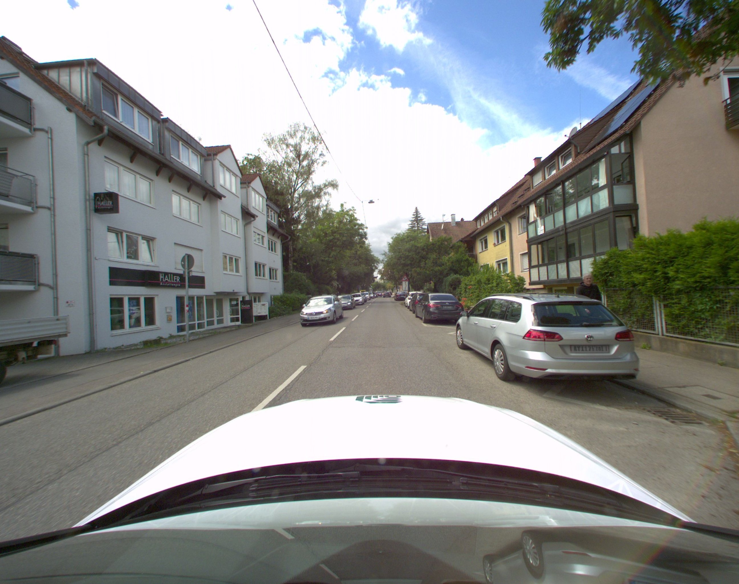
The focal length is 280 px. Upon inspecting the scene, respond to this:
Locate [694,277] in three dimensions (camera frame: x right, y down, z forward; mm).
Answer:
(5818, -237, 5033)

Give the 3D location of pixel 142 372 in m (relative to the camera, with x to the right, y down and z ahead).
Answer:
(-5.21, 1.81, 6.19)

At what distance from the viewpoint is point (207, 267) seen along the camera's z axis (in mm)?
16274

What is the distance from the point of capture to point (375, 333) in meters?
10.1

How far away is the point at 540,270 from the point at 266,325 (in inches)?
640

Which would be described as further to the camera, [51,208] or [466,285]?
[466,285]

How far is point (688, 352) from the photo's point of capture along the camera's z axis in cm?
527

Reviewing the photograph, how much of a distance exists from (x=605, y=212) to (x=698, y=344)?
28.0ft

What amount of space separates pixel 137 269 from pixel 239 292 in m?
7.62

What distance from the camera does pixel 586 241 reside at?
15314mm

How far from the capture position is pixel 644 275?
596 cm

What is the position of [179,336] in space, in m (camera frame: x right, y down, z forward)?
(-9.21, 2.17, 13.07)

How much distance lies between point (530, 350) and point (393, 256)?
2547 centimetres

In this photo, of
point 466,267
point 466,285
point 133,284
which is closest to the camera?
point 133,284

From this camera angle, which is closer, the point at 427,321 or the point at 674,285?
the point at 674,285

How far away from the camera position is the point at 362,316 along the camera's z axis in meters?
17.0

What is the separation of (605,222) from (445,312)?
28.4ft

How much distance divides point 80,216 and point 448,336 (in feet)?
43.4

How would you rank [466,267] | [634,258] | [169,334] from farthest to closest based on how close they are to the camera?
[466,267], [169,334], [634,258]

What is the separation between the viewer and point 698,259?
16.4 feet

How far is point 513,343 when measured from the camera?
4.36 m

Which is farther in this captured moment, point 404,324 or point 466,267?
point 466,267

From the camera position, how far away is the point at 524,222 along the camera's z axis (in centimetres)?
2054
